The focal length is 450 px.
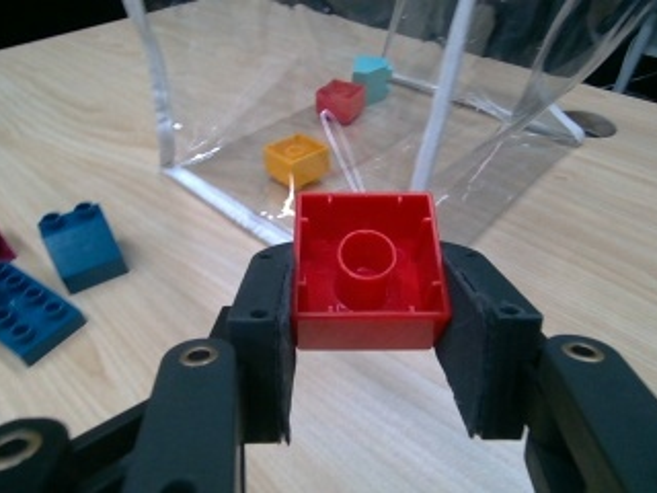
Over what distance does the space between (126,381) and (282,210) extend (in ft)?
0.448

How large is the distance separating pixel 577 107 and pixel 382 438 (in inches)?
14.24

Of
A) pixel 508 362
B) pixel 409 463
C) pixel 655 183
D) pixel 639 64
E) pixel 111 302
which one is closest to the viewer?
pixel 508 362

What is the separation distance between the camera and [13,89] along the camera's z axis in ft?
1.383

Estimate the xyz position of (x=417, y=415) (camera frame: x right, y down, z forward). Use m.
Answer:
(0.038, 0.072, 0.188)

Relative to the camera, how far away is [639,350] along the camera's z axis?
8.38 inches

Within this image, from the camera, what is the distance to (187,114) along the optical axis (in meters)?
0.323

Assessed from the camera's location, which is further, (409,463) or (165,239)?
(165,239)

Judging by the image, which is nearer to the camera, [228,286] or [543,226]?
[228,286]

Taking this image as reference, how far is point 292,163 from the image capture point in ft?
0.941

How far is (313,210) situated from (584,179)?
284mm

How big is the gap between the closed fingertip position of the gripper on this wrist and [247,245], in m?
0.162

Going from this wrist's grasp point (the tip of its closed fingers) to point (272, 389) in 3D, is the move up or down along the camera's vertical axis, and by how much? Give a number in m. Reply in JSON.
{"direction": "down", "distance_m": 0.017}

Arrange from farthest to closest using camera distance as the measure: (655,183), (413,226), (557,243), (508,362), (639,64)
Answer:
(639,64), (655,183), (557,243), (413,226), (508,362)

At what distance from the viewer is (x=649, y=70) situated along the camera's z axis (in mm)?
1749

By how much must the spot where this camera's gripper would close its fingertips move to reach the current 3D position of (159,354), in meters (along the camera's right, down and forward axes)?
(-0.088, 0.044, 0.097)

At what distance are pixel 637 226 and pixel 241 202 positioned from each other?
0.252 meters

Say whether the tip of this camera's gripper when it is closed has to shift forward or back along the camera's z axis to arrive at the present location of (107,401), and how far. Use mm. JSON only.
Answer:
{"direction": "forward", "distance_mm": 80}

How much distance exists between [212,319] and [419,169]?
124 mm

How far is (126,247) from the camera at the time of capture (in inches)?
10.33

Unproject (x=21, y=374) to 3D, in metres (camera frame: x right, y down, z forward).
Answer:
(-0.139, 0.058, 0.201)

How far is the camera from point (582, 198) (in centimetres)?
30.1

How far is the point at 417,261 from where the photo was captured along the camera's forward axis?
0.106 metres

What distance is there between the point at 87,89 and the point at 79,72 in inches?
1.85

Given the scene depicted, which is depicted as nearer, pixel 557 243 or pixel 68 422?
pixel 68 422

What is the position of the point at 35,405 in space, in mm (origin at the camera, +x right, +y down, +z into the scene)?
(-126, 68, 190)

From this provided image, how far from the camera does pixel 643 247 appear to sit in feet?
0.869
